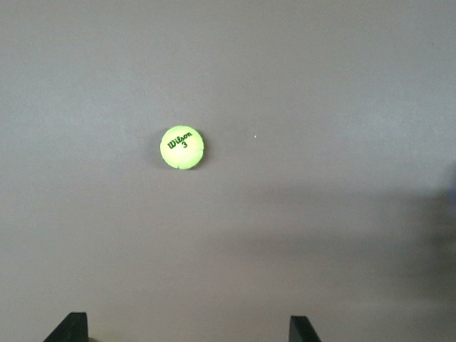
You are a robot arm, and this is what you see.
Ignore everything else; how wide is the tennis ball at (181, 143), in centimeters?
About 6.7 cm, judging by the image.
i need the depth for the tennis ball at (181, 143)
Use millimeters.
521 mm or so.
